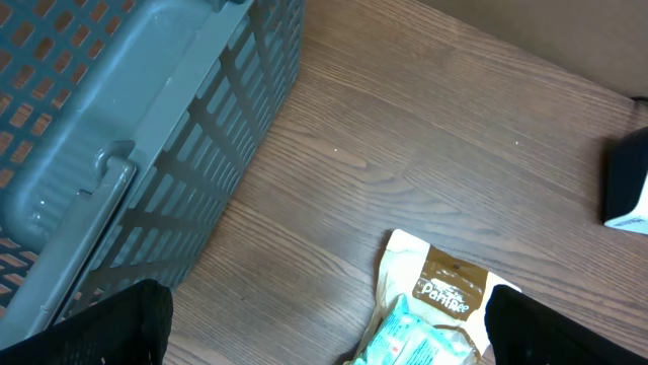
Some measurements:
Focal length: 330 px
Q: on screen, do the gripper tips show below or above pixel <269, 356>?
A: Above
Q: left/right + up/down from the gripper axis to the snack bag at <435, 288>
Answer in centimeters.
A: 11.9 centimeters to the right and 18.3 centimeters down
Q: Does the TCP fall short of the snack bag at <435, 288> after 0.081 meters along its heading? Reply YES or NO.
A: YES
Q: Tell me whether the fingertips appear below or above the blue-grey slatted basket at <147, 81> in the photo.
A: Below
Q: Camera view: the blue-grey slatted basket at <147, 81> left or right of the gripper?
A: Left
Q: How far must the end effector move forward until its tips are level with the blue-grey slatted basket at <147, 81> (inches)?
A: 14.3 inches
